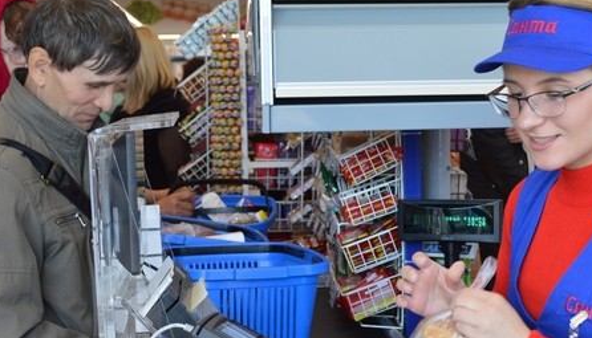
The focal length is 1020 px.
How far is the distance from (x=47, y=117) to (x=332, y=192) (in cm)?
137

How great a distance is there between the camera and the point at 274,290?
220 centimetres

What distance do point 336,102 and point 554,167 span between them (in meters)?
1.06

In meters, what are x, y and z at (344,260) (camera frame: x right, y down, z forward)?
(0.15, 0.28, 3.06)

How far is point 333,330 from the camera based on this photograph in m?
3.01

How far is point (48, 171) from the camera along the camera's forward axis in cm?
187

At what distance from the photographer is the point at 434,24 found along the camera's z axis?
2.53 m

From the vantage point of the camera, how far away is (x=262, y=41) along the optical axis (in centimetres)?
244

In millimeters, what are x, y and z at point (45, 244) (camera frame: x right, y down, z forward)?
(-455, 138, 1869)

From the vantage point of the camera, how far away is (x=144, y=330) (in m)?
1.43

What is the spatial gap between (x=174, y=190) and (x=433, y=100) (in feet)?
6.45

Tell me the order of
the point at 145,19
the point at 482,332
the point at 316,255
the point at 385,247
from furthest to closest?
the point at 145,19 > the point at 385,247 > the point at 316,255 > the point at 482,332

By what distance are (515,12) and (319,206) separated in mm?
2055

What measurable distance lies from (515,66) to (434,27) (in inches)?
40.6

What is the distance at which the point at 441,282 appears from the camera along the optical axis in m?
1.69

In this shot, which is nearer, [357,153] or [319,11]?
[319,11]

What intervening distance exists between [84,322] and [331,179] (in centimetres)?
139

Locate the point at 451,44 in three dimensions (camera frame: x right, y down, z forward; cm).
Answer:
(39, -31, 253)

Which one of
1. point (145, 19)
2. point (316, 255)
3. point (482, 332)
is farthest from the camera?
point (145, 19)

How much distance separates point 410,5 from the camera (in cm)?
251

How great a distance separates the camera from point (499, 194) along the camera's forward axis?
5.93 m

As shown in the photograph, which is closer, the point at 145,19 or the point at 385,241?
the point at 385,241

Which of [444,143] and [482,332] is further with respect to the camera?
[444,143]
